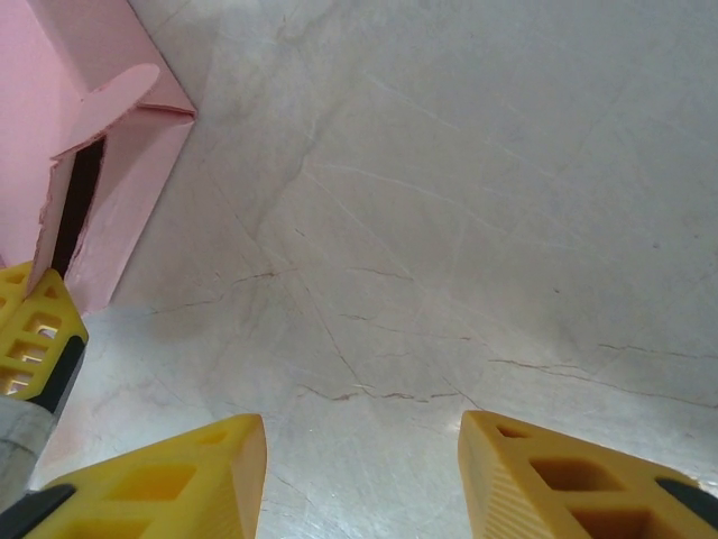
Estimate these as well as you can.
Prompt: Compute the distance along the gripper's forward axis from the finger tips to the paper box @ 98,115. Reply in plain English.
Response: The forward offset of the paper box @ 98,115 from the gripper's fingertips along the gripper's pointing direction is 9 cm.

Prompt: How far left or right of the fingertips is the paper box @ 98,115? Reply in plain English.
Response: The lateral offset of the paper box @ 98,115 from the gripper fingertips is 9 cm left.

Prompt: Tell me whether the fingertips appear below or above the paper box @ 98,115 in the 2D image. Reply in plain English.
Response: The fingertips appear below the paper box @ 98,115 in the 2D image.

